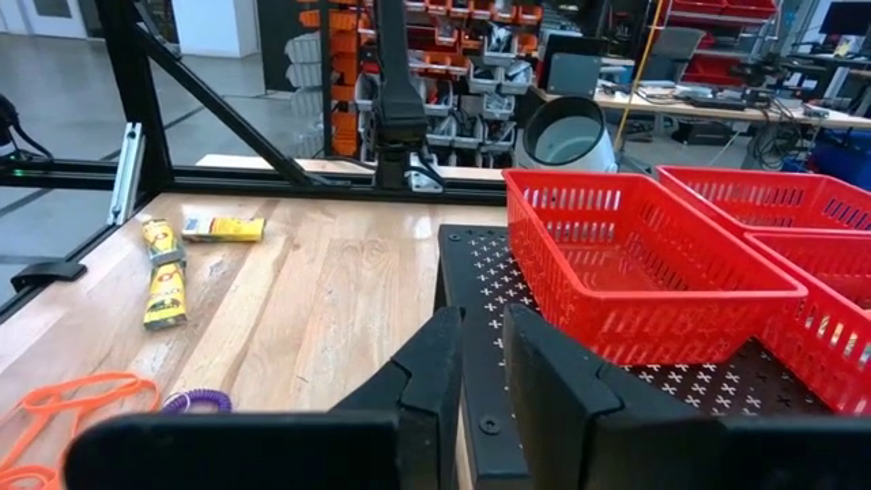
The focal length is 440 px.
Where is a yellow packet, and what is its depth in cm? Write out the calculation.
Location: (168, 308)
Edge pixels: (149, 296), (184, 296)
Size in pixels = 184 - 149 = 35 px
True size ≈ 3.5 cm
Depth = focal length × true size / size in pixels = 440 × 3.5 / 35 = 44.0 cm
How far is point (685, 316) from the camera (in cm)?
20.0
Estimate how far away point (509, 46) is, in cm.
213.7
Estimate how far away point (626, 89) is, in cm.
243.2
